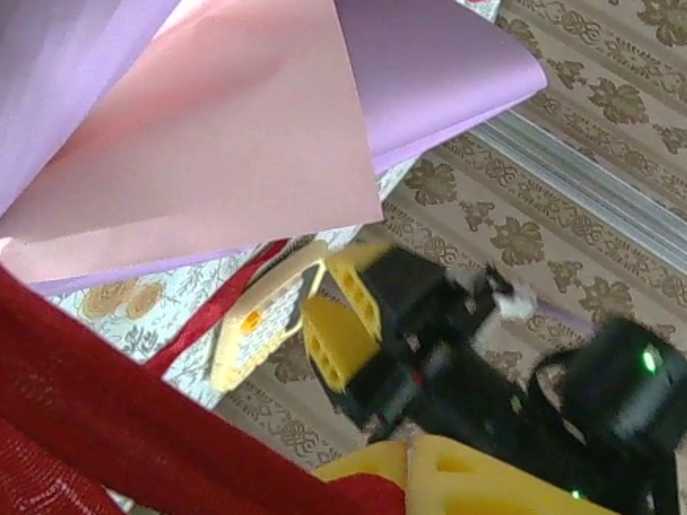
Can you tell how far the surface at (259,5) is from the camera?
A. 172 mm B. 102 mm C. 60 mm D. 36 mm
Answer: A
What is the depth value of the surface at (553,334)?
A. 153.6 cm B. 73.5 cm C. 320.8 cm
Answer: B
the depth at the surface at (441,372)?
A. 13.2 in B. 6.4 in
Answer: A
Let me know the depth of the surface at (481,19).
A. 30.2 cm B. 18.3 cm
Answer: B
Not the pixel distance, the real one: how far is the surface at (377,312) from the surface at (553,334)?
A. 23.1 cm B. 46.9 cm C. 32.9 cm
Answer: B
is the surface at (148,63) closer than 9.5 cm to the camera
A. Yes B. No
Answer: B
